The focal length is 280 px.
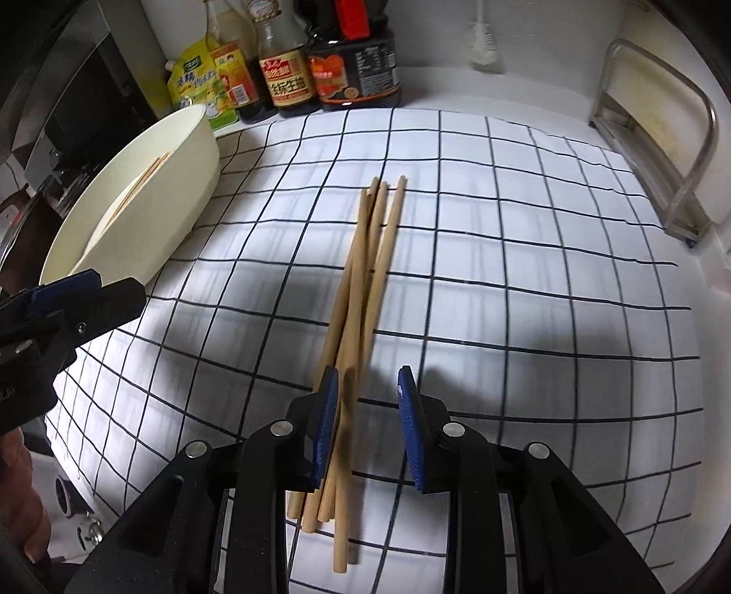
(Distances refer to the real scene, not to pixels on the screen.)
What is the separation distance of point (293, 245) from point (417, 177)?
112 millimetres

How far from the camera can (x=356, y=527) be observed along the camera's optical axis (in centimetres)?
11.2

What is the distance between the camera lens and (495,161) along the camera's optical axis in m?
0.198

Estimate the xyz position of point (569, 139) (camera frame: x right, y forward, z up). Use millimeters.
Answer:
(217, 199, 185)

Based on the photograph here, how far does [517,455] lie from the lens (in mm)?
68

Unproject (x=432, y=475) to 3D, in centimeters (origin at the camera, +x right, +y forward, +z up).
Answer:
(1.8, 6.6, -4.4)

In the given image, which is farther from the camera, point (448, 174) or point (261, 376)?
point (448, 174)

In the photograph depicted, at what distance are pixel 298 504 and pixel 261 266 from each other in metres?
0.156

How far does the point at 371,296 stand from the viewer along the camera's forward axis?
16.4cm

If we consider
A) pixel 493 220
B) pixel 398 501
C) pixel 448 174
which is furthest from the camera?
pixel 448 174

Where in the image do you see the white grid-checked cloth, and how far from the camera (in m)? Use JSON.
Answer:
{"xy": [525, 292], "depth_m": 0.154}

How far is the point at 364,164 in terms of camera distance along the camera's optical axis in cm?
22.2

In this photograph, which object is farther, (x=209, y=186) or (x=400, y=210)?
(x=209, y=186)

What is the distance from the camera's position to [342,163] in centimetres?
22.7

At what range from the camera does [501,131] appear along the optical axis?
0.673 feet

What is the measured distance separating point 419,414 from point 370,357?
0.218 ft

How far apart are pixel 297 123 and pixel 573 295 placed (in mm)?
307

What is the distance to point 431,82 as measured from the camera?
27.6cm
